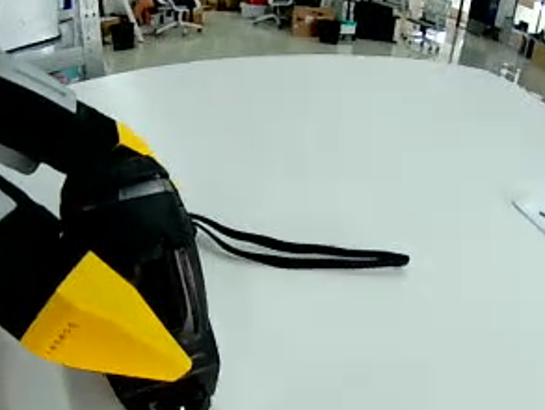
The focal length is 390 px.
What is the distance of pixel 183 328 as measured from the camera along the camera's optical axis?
12.0cm

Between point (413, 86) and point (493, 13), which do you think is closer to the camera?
point (413, 86)

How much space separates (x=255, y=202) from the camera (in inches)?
10.07

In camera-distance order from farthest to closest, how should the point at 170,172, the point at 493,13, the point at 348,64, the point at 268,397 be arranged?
the point at 493,13 → the point at 348,64 → the point at 170,172 → the point at 268,397

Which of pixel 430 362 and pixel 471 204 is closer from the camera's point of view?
pixel 430 362

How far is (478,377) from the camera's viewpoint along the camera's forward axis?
0.160 metres

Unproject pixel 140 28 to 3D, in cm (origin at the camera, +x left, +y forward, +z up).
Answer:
(135.3, 384.0, 198.6)

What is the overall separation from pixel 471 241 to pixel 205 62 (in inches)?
17.20

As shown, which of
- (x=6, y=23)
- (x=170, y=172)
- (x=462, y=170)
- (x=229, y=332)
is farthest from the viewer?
(x=6, y=23)

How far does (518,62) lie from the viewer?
452.1 cm

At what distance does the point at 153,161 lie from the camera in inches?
4.81

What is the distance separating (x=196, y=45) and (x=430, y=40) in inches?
121.32

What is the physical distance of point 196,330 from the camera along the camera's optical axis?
0.123m

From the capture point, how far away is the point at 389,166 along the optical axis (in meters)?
0.316

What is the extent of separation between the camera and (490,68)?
4.374 metres

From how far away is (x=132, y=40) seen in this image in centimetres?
355.1

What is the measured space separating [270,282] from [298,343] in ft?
0.131

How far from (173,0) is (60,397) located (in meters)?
4.411

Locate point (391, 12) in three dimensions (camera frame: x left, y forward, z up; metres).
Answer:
(-1.526, 4.417, 2.488)

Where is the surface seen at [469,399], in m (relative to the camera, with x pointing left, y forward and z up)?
(-0.095, 0.150, -0.084)

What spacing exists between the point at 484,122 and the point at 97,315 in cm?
53.0

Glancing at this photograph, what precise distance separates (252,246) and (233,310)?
4.7 centimetres
